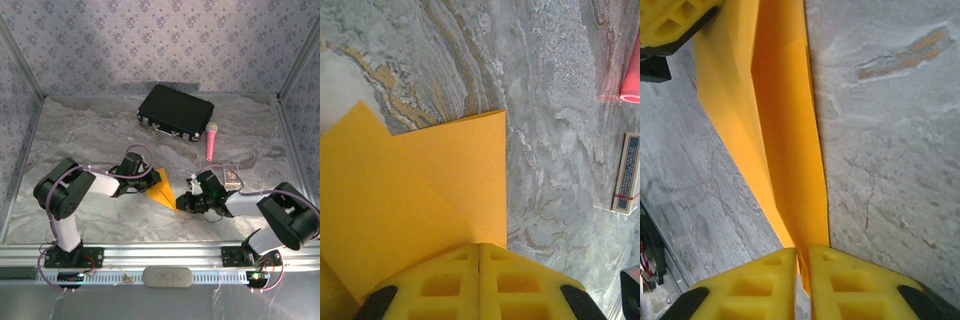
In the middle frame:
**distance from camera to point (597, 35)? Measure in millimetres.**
The camera is 166 millimetres from point (597, 35).

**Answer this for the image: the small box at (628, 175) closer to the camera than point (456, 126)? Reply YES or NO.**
NO

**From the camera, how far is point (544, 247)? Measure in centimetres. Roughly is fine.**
Roughly 16 centimetres.

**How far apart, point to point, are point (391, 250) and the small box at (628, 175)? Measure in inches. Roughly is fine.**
My estimate is 11 inches.

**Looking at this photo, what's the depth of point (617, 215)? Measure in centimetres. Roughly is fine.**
Maybe 34 centimetres.

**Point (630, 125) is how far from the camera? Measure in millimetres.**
The depth is 303 millimetres.

